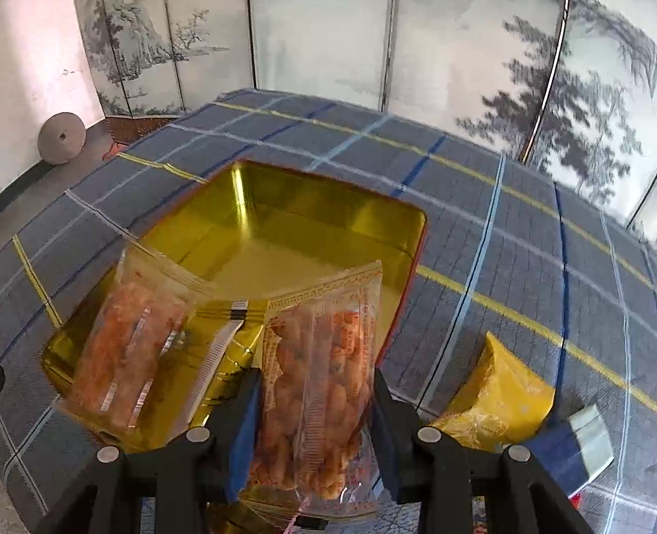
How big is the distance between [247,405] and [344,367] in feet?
0.113

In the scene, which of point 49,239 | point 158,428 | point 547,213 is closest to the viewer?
point 158,428

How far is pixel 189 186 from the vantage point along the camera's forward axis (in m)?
0.320

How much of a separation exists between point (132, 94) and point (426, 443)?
6.534 feet

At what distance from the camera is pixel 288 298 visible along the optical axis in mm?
125

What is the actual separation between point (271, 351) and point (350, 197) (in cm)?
16.3

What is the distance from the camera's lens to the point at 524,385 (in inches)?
6.44

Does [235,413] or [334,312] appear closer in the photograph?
[235,413]

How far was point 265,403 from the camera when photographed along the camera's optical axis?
9.8 cm

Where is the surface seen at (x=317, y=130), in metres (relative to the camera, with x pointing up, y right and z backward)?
(0.203, -0.015, -0.429)

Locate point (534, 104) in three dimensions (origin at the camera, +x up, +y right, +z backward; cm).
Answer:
(47.3, 58.6, -64.8)

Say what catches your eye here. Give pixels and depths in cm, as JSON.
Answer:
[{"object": "gold sachet", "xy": [217, 343], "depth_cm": 12.0}, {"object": "tin", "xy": [333, 212], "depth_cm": 26.2}]

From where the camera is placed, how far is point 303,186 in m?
0.257

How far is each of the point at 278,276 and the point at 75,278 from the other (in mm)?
204

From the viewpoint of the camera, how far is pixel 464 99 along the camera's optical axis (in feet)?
2.540

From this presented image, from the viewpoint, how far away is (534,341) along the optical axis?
0.205m

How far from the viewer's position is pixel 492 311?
224 mm

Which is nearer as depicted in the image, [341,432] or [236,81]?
[341,432]
